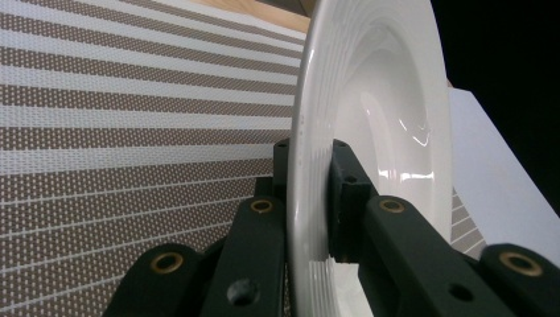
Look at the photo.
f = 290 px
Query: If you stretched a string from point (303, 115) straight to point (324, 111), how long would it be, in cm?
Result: About 1.5 cm.
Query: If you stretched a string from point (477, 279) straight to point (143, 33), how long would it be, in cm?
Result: About 21.3 cm.
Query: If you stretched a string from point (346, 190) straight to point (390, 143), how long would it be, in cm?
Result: About 11.9 cm.
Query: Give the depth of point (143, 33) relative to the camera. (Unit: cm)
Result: About 18.8 cm.
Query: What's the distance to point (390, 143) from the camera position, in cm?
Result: About 18.2 cm.
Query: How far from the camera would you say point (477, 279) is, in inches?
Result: About 2.0 in.
